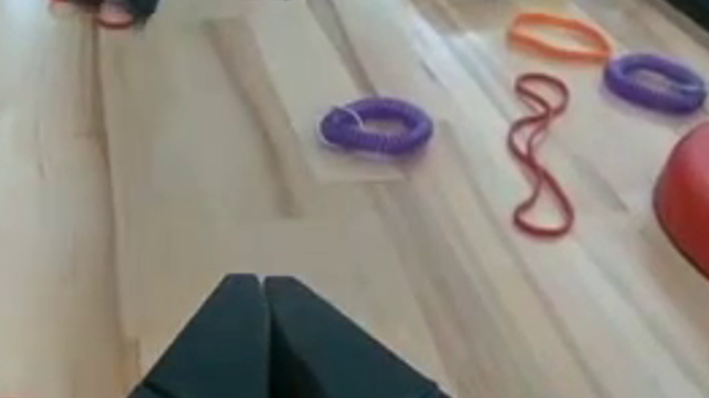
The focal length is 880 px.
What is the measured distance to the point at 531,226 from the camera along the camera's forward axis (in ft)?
1.319

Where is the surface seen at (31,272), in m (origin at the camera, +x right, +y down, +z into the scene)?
(-0.126, 0.029, 0.327)

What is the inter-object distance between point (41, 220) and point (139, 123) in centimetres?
8.9

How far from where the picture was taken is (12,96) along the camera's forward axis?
42.7 cm

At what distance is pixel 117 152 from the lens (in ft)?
1.313

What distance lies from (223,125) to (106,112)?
5.9 centimetres

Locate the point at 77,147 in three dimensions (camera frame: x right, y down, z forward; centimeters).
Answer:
(-13.1, -2.4, 40.0)

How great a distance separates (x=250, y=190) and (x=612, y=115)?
0.693ft

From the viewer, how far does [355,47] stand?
523mm

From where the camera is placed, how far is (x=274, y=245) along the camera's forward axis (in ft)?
1.195

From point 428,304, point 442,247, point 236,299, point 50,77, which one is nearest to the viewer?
point 236,299

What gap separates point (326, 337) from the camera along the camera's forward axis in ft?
0.287

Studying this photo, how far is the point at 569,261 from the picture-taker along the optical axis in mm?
384

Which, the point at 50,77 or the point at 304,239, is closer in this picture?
the point at 304,239

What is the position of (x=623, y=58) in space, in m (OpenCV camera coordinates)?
(0.151, -0.082, 0.536)

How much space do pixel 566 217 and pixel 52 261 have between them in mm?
224

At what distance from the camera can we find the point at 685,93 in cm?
50.9

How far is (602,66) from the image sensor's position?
54.2 cm

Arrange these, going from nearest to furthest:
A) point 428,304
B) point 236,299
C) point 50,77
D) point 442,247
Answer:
point 236,299
point 428,304
point 442,247
point 50,77

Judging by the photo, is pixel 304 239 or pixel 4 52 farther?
pixel 4 52

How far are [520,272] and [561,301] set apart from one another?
0.020 metres

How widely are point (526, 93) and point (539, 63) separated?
0.043 meters
